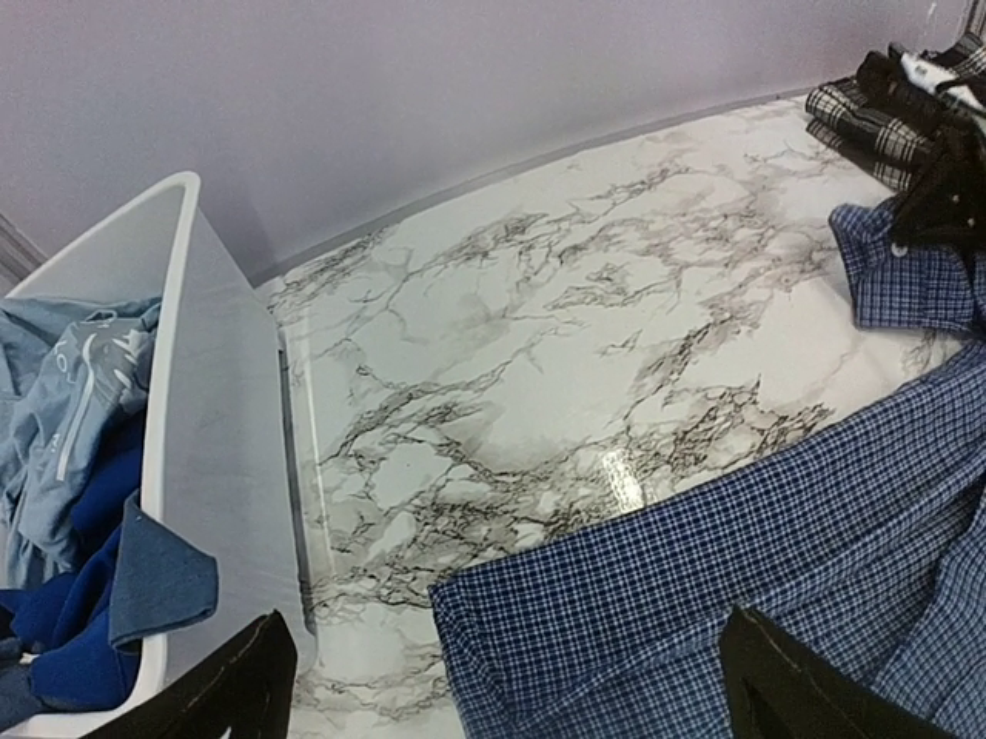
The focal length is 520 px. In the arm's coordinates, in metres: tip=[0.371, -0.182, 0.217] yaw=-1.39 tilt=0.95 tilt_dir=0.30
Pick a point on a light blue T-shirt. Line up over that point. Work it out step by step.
Light blue T-shirt: at (62, 416)
Where the gripper would land: (569, 645)
Error right in the picture ≈ -0.296 m
Error up in the picture ≈ 0.104 m
Picture right, in the arm's axes = (cos(yaw), sin(yaw)) = (cos(-1.39), sin(-1.39)) = (0.180, -0.984)
Picture up, in the arm's axes = (-sin(yaw), cos(yaw)) = (0.984, 0.180)
Move = error right * picture right + error up * picture up = -0.296 * (0.180, -0.984) + 0.104 * (0.984, 0.180) = (0.049, 0.310) m
Target = tip + move = (0.371, -0.182) + (0.049, 0.310) = (0.420, 0.128) m
Length of the move = sqrt(0.049^2 + 0.310^2) = 0.314 m
Lined up to begin with (within 0.02 m)? 0.314 >= 0.02, so no
